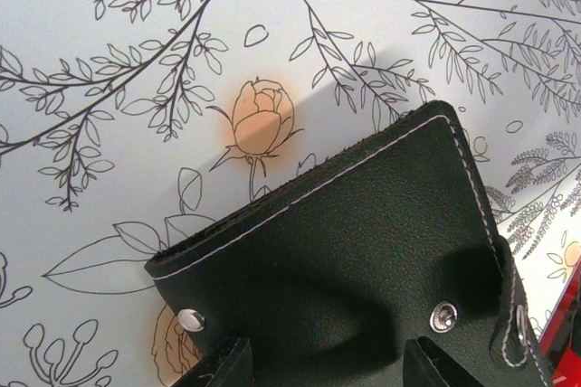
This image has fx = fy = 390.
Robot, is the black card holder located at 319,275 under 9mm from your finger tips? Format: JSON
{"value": false}
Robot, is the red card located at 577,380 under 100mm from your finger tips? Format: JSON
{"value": false}
